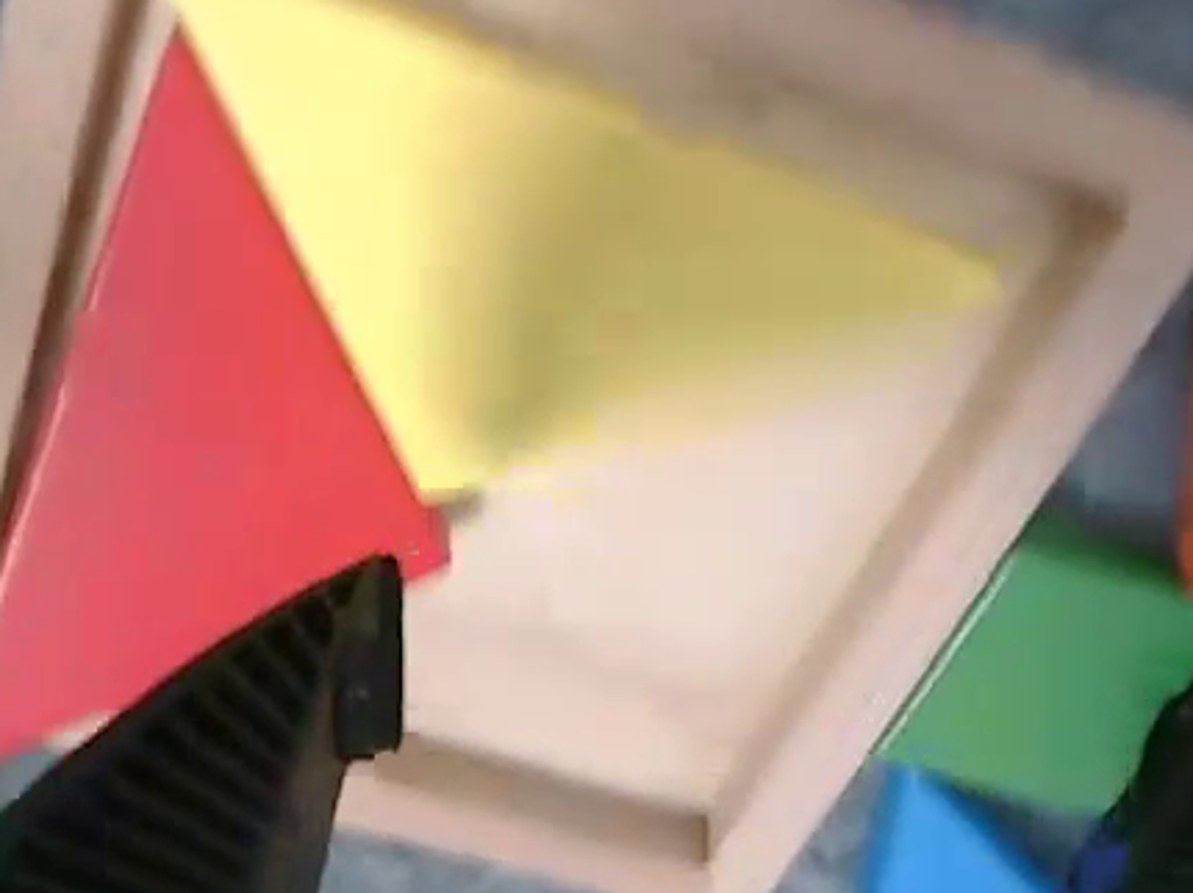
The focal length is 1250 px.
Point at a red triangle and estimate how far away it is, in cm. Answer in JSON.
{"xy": [215, 470], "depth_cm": 14.5}
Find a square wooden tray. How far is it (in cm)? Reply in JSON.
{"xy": [670, 642], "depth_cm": 16.1}
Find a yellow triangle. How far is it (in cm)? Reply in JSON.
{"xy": [528, 259], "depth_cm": 13.1}
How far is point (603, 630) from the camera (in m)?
0.16
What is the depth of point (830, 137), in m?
0.13
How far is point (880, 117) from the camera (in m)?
0.13
